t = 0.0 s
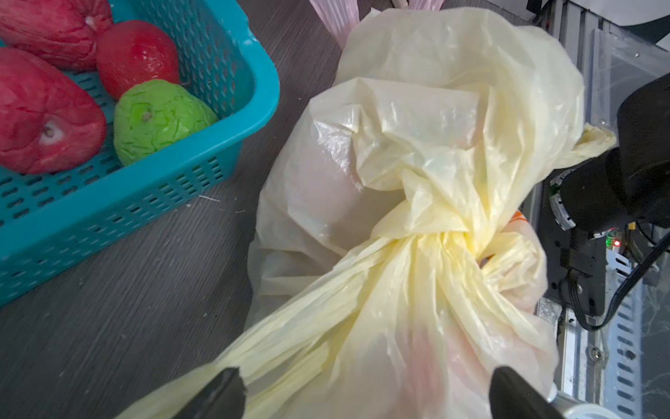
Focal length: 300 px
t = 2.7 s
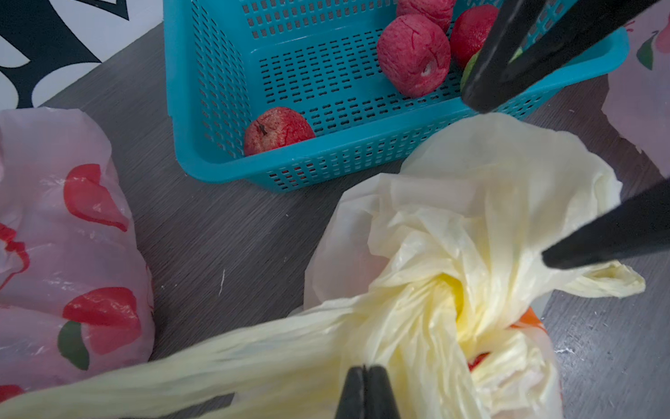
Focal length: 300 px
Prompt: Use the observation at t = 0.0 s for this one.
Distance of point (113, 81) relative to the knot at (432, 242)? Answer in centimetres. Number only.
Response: 24.1

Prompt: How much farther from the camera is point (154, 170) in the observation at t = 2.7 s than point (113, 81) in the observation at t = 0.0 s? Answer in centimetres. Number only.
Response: 12.2

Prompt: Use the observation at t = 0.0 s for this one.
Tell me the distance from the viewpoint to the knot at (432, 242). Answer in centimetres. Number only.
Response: 11.8

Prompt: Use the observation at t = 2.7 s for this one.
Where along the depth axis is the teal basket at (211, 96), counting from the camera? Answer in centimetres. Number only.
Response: 28.1

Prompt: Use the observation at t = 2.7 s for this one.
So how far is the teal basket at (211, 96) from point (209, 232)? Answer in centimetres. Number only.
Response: 12.0

